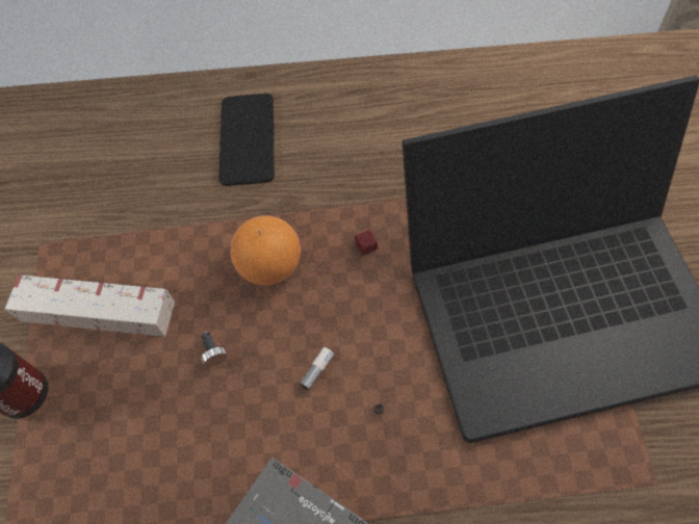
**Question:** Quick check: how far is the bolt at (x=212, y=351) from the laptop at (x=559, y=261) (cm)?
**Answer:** 41.9 cm

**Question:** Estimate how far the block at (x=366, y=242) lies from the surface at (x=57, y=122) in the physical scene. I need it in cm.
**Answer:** 49.9 cm

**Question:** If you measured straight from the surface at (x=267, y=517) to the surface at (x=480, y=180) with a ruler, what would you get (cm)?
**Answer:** 41.5 cm

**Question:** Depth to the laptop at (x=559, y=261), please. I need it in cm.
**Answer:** 82.3 cm

